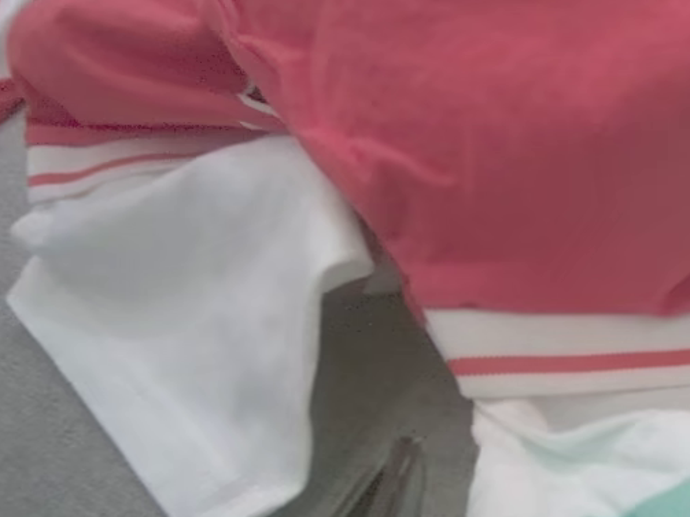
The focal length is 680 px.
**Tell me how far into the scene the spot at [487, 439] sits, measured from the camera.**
Around 12.9 centimetres

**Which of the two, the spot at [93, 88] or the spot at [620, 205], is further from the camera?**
The spot at [93, 88]

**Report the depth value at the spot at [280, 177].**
Around 17.3 centimetres

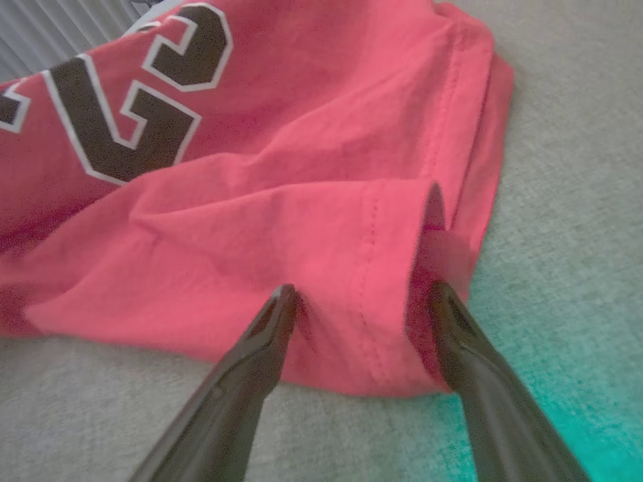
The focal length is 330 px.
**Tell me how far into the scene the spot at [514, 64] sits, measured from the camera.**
Around 15.4 centimetres

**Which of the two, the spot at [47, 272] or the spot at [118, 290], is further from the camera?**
The spot at [47, 272]

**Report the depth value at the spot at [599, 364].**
Around 7.1 centimetres

